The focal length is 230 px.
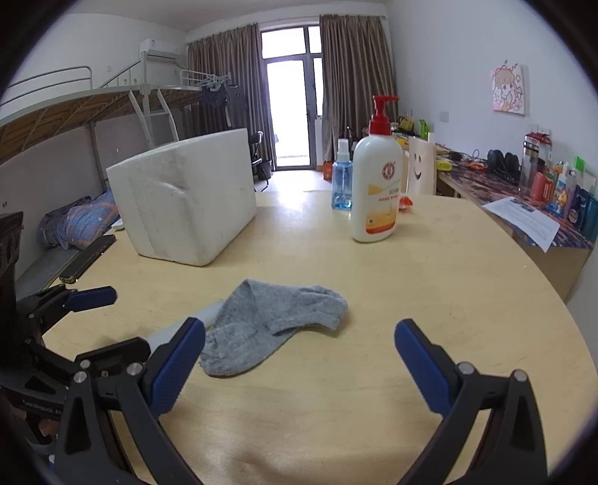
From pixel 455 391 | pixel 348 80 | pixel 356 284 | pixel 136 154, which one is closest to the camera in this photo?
pixel 455 391

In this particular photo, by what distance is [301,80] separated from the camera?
2839 mm

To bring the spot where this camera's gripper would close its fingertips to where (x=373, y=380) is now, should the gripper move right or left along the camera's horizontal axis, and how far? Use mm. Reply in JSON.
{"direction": "right", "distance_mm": 55}

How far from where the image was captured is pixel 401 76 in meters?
2.192

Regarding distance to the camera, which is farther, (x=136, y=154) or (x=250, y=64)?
(x=250, y=64)

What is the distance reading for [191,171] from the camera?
0.226 m

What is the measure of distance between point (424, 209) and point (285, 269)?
31.6 cm

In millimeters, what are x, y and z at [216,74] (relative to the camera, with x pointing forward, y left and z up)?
(2702, 1348, 2937)

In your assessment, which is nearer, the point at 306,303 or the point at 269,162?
the point at 306,303

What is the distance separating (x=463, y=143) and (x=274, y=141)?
9.516ft

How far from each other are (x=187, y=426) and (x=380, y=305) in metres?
0.204

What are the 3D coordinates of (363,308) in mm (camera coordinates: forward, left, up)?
(213, -63, -53)

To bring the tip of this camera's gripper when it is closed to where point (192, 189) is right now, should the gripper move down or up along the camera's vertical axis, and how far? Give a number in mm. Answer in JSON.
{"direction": "up", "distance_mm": 110}

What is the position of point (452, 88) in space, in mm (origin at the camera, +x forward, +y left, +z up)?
(1123, -1201, 1304)

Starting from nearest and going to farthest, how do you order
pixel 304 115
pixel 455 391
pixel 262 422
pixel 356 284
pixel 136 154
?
pixel 455 391 < pixel 262 422 < pixel 356 284 < pixel 136 154 < pixel 304 115

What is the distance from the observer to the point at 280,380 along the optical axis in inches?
6.15

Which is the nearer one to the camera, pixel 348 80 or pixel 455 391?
pixel 455 391

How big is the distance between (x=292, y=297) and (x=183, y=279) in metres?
0.155

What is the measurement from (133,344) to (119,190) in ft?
0.872

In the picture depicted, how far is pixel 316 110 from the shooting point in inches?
121.79

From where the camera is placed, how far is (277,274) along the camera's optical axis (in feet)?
0.872

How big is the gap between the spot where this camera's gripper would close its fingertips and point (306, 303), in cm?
7.2

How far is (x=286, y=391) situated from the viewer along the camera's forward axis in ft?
0.484

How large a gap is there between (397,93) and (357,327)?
3640 mm

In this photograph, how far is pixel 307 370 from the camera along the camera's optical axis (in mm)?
163

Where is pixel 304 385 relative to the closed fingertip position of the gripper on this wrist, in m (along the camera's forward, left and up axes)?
(0.022, -0.002, -0.062)

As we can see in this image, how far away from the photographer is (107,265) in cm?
31.1
